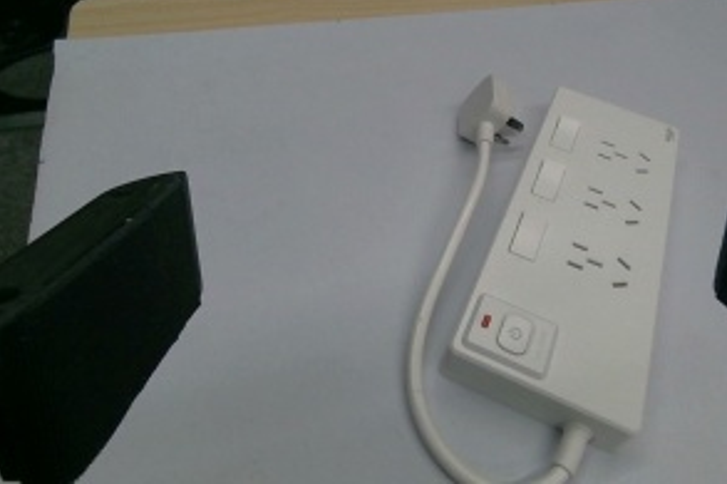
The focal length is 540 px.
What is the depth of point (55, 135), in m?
0.313
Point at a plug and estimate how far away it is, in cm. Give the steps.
Position in the image: (490, 103)
Edge pixels: (458, 124), (511, 103)
Size in the image = sqrt((511 - 458)**2 + (124 - 103)**2) = 57 px
Real size ~ 3.7 cm
Depth = focal length * real size / size in the image = 540 * 3.7 / 57 = 35.1 cm
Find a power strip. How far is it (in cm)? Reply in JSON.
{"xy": [552, 343], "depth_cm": 24.1}
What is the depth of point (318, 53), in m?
0.397
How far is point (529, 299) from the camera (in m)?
0.256
